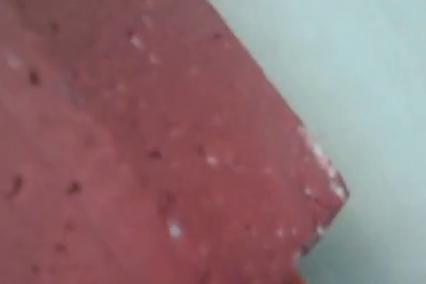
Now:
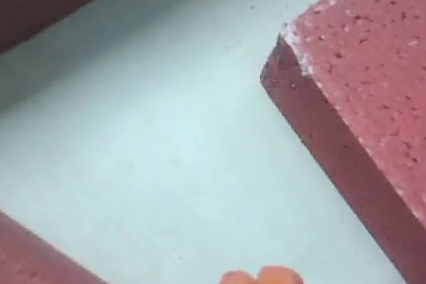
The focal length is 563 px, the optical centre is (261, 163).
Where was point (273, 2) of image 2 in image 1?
out of view
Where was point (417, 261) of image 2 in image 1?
out of view
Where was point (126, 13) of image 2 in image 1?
out of view
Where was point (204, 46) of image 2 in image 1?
out of view
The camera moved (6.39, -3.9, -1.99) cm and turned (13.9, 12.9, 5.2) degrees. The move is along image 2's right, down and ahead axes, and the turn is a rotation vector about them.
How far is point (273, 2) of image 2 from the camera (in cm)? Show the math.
In image 1: out of view, so can't triangulate
Estimated depth ~ 23.5 cm
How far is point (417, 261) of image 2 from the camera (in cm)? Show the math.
In image 1: out of view, so can't triangulate
Estimated depth ~ 19.6 cm
